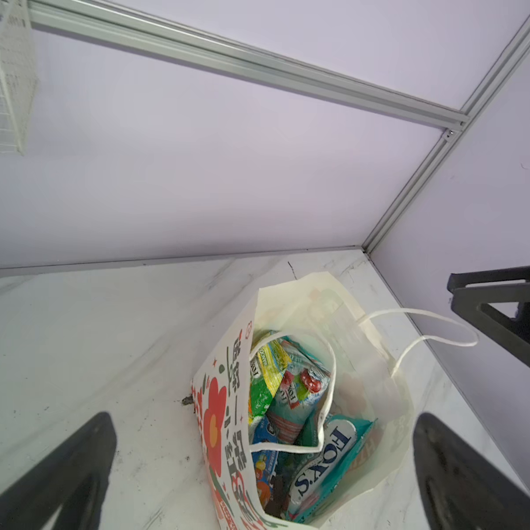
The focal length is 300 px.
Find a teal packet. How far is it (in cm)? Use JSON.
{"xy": [315, 481], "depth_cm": 30.3}
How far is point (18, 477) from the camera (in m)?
0.36
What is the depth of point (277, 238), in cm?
76.2
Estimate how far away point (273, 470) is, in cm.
31.8
